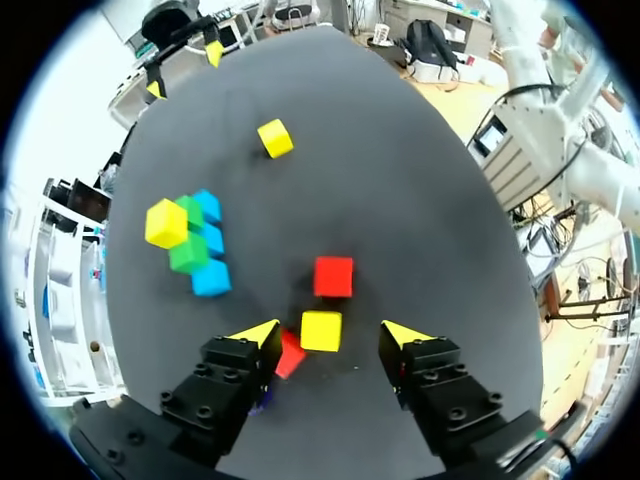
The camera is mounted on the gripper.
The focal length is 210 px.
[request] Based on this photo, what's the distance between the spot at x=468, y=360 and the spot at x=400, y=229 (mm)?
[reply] Roughly 161mm.
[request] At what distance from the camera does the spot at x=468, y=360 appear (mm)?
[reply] Roughly 160mm.
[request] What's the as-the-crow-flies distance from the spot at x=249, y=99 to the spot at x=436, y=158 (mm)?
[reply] Roughly 319mm.
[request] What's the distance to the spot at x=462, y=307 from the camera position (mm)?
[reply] Roughly 176mm.
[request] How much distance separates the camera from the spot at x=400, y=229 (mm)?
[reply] Roughly 203mm.
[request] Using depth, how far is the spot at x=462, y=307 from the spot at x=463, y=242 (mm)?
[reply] Roughly 68mm.
